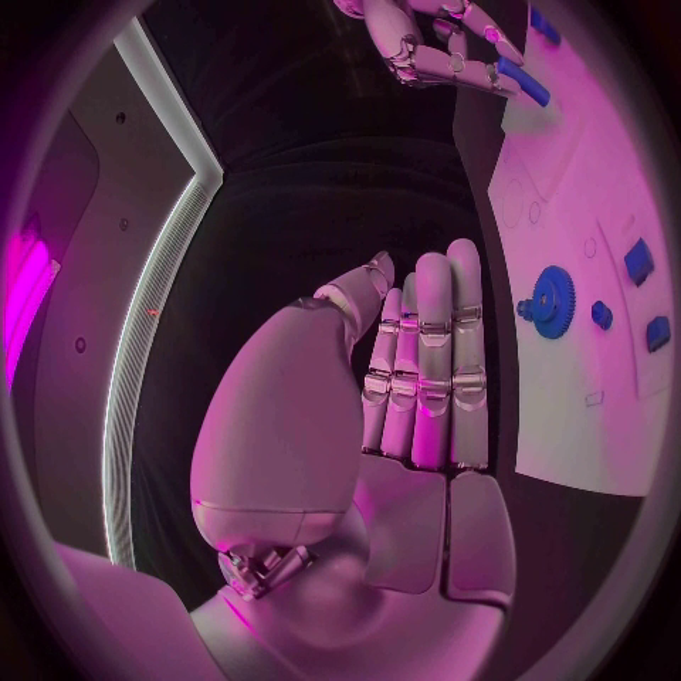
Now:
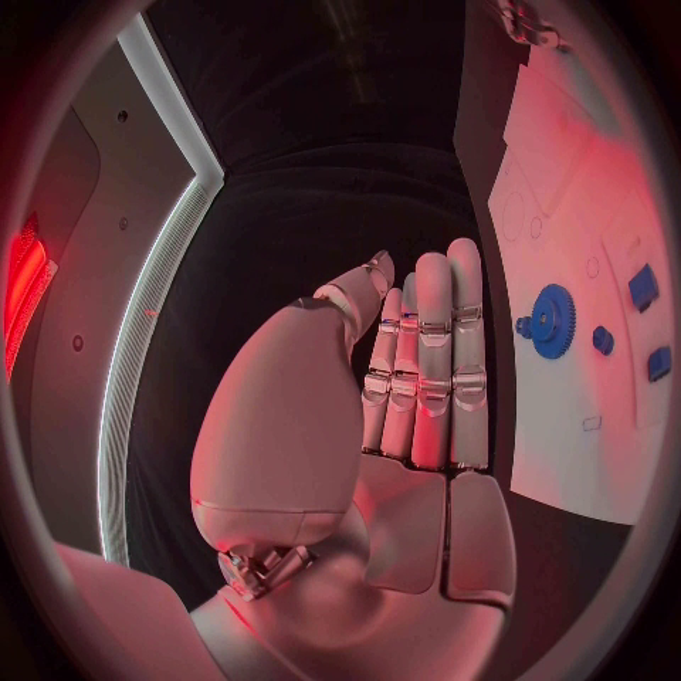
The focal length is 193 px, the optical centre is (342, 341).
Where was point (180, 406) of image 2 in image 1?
[184, 404]
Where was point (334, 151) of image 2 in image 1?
[332, 146]
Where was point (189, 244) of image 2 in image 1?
[189, 244]
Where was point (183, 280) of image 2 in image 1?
[185, 279]
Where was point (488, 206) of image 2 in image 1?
[488, 195]
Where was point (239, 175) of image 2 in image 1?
[238, 172]
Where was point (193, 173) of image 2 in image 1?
[192, 172]
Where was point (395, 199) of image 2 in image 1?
[394, 191]
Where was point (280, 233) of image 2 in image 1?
[281, 228]
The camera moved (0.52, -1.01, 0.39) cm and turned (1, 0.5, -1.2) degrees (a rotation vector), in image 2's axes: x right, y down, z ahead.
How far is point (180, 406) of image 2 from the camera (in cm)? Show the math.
In image 1: (184, 404)
Lens distortion: too large to triangulate
Depth ≈ 69.8 cm
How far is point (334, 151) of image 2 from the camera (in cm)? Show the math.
In image 1: (332, 146)
Lens distortion: small
Corrected for the turn = (332, 146) rotated by (-1, -0.5, 1.2) degrees = (334, 152)
Shift in y = 152 − 151 = 1 px, too small to triangulate
Depth ≈ 94.8 cm
